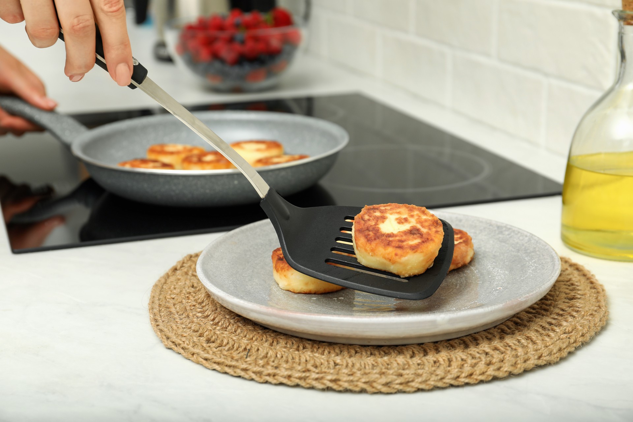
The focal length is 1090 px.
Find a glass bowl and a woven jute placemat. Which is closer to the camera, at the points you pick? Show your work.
Glass bowl: pixel (234, 50), depth ≈ 159.0 cm
Woven jute placemat: pixel (374, 364), depth ≈ 71.5 cm
Comparison: 71.5 < 159.0
Answer: woven jute placemat
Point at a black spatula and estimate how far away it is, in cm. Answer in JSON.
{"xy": [306, 223], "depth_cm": 82.1}
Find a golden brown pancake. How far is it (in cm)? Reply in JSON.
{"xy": [397, 238], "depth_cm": 76.2}
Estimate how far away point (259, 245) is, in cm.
86.5
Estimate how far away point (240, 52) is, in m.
1.60
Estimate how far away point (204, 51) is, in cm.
159.5
